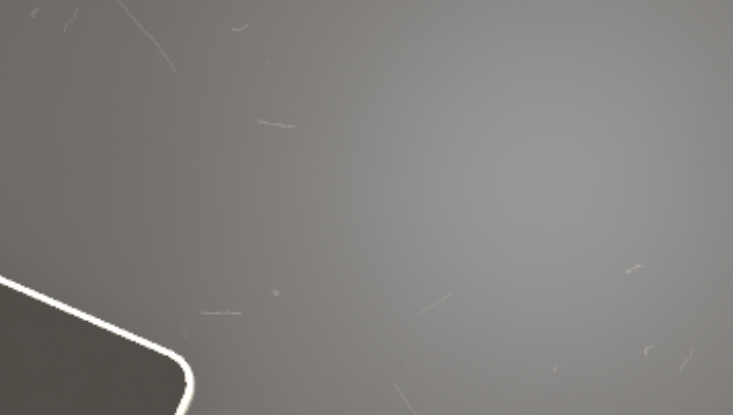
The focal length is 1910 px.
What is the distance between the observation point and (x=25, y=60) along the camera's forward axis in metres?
0.615

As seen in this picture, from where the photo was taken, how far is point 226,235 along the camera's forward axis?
0.601 meters

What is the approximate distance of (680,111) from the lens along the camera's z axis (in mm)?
609

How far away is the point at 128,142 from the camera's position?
60.8 cm

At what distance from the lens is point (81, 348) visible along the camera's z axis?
0.584 metres
